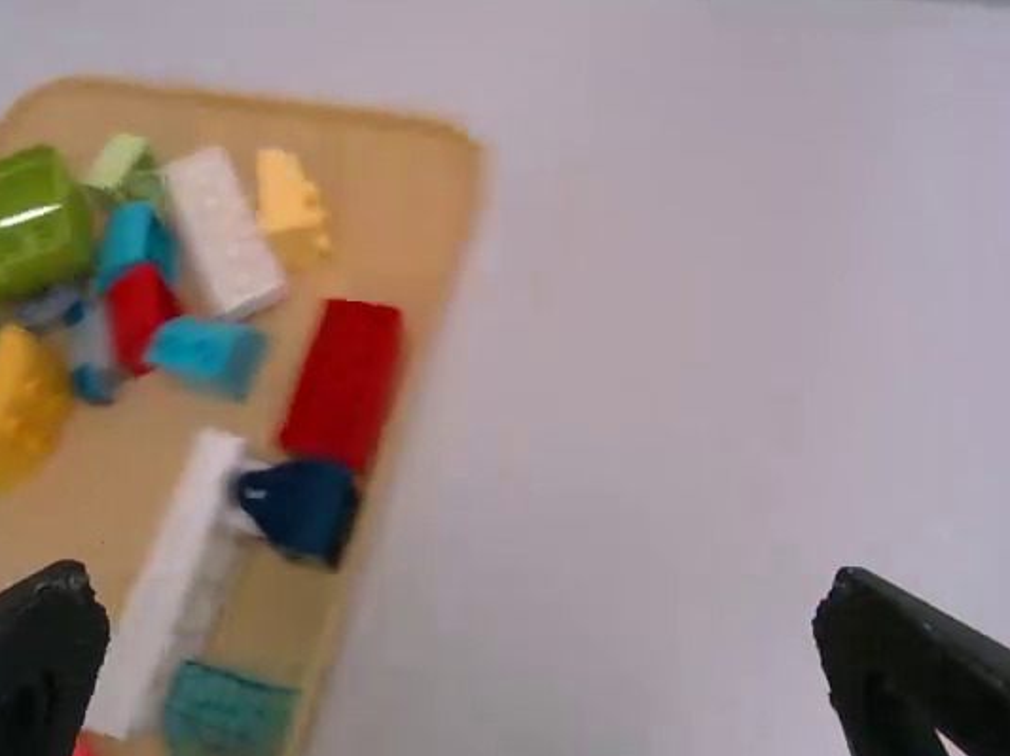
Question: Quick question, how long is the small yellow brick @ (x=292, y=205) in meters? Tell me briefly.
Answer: The estimate for the length of the small yellow brick @ (x=292, y=205) is 0.049 meters.

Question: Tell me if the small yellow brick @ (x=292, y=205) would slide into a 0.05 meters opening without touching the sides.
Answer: yep

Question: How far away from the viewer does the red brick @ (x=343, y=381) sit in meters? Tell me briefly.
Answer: Along the camera's viewing axis, the red brick @ (x=343, y=381) is 0.278 meters out.

